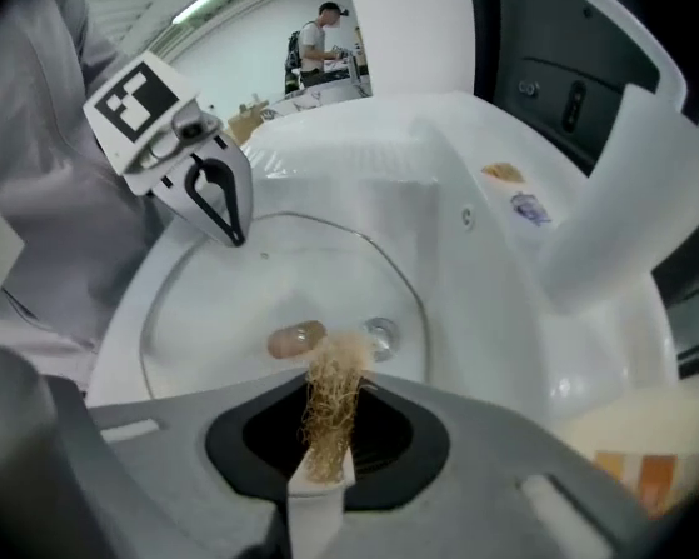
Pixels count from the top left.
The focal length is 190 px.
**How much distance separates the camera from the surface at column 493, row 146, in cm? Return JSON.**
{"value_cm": 17.4}

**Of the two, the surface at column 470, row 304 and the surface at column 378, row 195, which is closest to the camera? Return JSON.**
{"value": "surface at column 470, row 304"}

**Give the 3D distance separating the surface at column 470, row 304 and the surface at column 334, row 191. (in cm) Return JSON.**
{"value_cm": 23.6}

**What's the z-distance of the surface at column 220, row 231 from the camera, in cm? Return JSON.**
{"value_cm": 15.6}

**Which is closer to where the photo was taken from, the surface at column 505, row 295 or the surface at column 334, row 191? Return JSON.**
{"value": "surface at column 505, row 295"}

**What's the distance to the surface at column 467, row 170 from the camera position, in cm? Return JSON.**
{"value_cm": 16.7}

